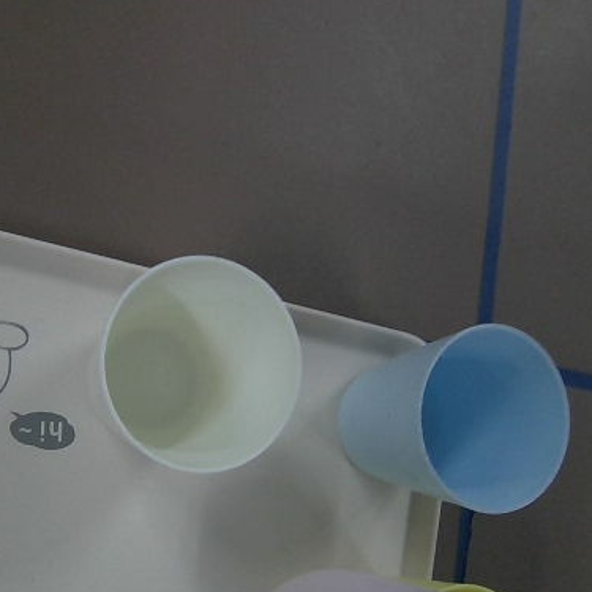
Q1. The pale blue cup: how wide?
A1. 9.4 centimetres

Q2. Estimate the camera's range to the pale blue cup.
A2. 36.0 centimetres

